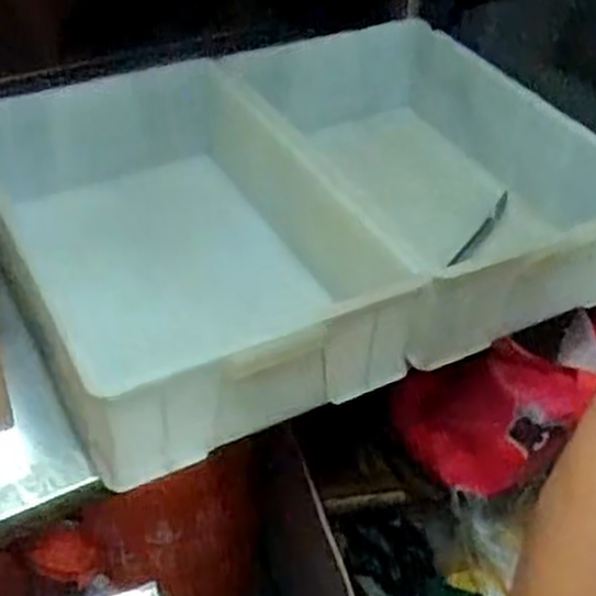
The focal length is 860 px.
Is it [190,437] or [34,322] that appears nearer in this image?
[190,437]

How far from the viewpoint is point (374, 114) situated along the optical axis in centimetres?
112.6

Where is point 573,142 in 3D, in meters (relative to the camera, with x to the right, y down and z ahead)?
(0.339, -0.192, 1.048)

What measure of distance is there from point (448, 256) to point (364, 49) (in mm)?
313

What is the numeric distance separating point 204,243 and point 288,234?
0.10 m

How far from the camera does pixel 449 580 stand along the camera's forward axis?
1218 mm

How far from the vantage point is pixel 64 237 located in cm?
101.5

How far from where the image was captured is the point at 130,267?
0.98 meters

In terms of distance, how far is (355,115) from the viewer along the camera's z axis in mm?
1122

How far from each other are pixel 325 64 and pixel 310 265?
292mm

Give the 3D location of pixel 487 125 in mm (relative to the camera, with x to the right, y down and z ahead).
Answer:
(244, -222, 1092)

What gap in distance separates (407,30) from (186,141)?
0.35 m

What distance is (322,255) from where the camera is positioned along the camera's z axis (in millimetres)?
1001

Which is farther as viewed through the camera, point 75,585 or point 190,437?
point 75,585

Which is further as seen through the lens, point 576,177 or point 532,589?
point 576,177

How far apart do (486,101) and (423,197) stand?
16.8 cm

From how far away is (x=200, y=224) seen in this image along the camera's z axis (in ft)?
3.38

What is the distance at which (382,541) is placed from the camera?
1218 millimetres

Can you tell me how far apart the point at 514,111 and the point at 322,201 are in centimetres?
27.9

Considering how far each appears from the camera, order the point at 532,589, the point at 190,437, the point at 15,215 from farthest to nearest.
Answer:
the point at 15,215 → the point at 190,437 → the point at 532,589

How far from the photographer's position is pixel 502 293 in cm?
87.0

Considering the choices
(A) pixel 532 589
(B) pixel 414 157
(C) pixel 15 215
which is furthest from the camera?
(B) pixel 414 157

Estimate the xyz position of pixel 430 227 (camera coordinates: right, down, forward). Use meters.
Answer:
(0.160, -0.085, 1.033)
